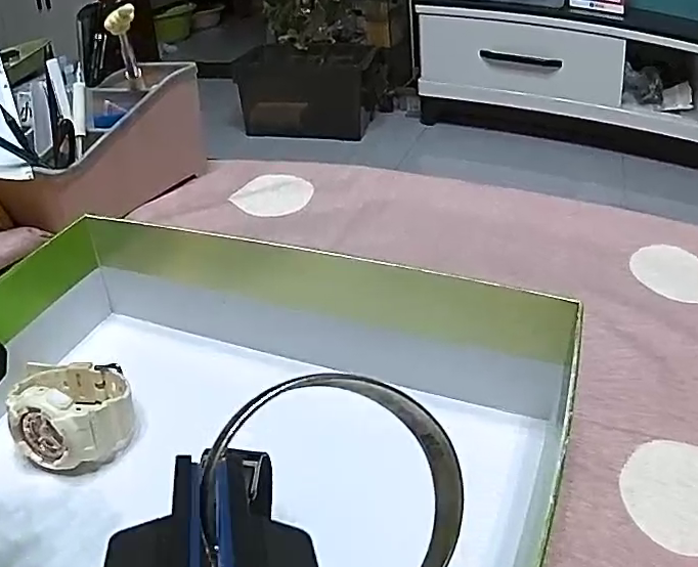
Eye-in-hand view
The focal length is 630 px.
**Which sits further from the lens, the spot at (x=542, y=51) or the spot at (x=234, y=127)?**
the spot at (x=234, y=127)

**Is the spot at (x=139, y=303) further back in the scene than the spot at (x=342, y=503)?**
yes

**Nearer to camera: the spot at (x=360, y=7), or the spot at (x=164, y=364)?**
the spot at (x=164, y=364)

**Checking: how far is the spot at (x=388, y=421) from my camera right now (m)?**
0.304m

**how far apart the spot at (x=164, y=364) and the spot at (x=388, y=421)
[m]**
0.130m

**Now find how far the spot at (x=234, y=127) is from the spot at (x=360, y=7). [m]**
0.560m

